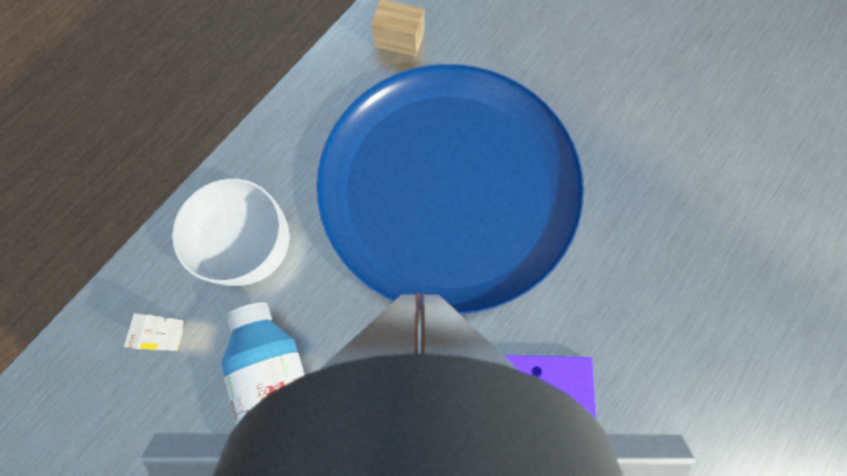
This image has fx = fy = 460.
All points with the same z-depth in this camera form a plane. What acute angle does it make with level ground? approximately 15 degrees
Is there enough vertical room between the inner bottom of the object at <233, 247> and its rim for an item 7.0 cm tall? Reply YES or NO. NO
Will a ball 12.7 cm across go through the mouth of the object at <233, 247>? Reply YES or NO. NO
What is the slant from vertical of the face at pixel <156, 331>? approximately 0 degrees
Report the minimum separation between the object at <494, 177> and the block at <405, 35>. approximately 2.7 cm
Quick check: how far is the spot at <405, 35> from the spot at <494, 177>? approximately 15.2 cm
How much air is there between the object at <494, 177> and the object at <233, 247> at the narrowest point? approximately 2.9 cm
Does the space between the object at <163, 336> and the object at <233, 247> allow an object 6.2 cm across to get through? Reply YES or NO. NO
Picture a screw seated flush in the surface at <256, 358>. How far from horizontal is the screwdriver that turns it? approximately 78 degrees
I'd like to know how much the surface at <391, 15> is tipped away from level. approximately 0 degrees
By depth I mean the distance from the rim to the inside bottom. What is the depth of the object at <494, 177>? approximately 1.7 cm
